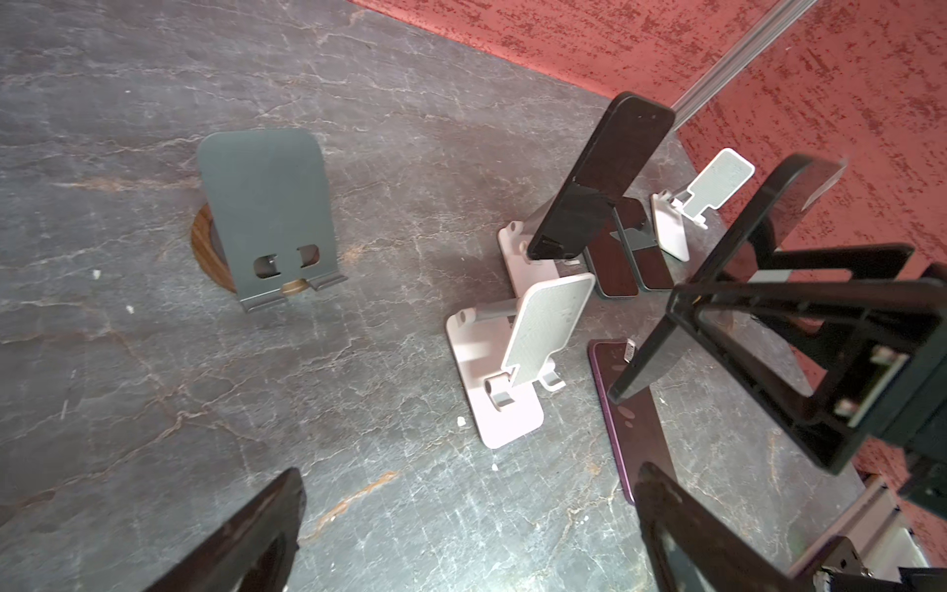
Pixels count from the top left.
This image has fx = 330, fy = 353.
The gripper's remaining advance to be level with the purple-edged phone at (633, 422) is 7.4 in.
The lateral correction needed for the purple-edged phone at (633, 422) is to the right.
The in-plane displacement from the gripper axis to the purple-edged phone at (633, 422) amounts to 6.7 in right and 6.9 in down.
